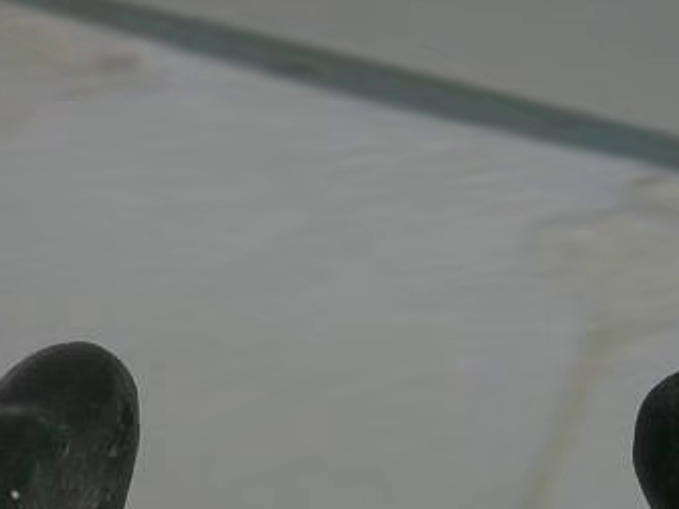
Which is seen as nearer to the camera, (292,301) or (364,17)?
(364,17)

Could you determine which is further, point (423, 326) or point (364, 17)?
point (423, 326)

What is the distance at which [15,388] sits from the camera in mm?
84

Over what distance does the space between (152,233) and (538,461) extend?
168 mm

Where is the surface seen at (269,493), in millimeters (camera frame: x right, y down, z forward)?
(-29, 100, 332)

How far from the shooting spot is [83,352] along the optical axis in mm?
94

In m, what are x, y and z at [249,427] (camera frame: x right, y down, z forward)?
(-0.036, 0.068, 0.317)

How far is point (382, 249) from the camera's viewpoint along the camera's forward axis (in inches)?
10.89

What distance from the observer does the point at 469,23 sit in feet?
0.783

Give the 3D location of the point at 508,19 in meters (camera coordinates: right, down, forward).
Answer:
(0.047, -0.066, 0.237)

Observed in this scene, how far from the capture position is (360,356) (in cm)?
29.7

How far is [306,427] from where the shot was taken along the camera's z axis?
31.4cm

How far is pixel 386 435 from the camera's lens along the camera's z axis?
311 millimetres

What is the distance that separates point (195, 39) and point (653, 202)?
15.0cm

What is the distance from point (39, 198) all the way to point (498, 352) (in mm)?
169

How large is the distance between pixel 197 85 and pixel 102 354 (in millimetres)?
177

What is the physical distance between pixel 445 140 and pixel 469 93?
16 mm

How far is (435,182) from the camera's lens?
26.4 centimetres

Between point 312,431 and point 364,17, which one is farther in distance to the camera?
point 312,431

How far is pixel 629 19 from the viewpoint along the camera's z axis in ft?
0.765
